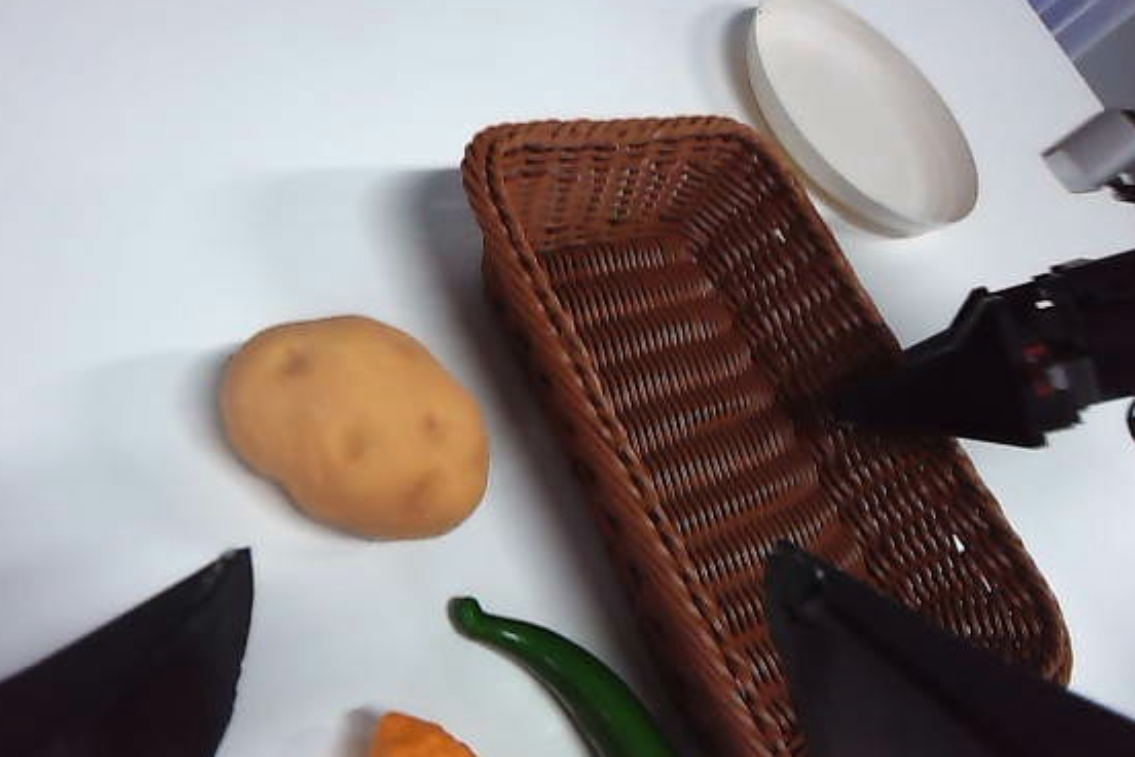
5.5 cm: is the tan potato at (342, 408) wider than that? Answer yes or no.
Yes.
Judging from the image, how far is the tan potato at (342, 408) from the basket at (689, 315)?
Around 22 cm.
